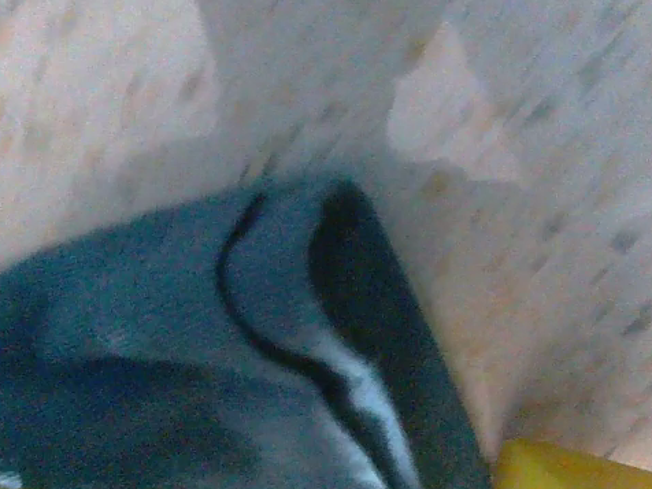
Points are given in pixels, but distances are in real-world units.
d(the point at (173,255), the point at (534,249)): 5.0 centimeters
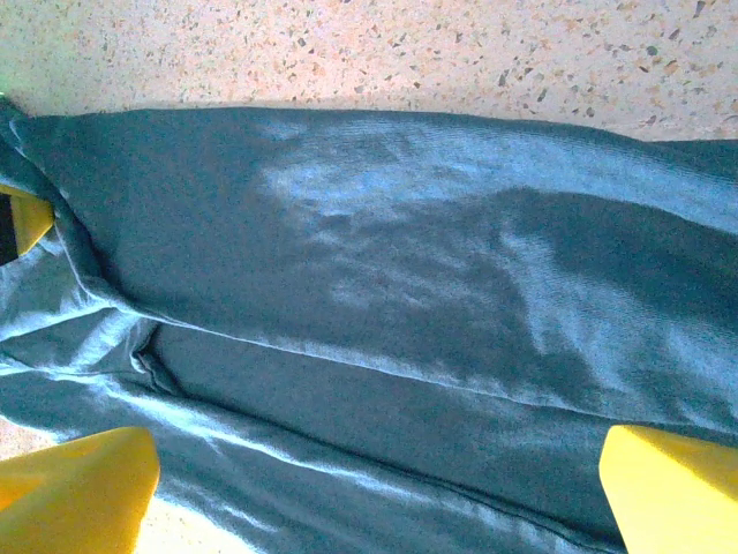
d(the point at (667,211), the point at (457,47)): 9.7 centimeters
